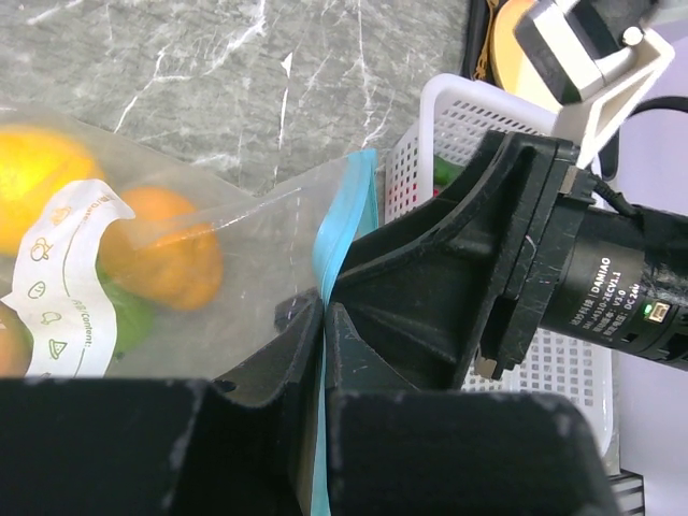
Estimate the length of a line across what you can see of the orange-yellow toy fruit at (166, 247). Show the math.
Actual span ≈ 8.1 cm
Edges: (146, 297), (187, 200)
Span in pixels = √((187 − 146)² + (297 − 200)²) = 105 px
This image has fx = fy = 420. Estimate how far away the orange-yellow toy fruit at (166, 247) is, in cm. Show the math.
Depth = focal length × actual span / span in pixels = 420 × 8.1 / 105 = 32.4 cm
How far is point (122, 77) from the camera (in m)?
0.319
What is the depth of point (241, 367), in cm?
8.6
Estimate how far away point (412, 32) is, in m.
0.483
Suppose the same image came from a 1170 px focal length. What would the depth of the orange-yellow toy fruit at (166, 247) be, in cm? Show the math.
Depth = focal length × actual span / span in pixels = 1170 × 8.1 / 105 = 90.3 cm
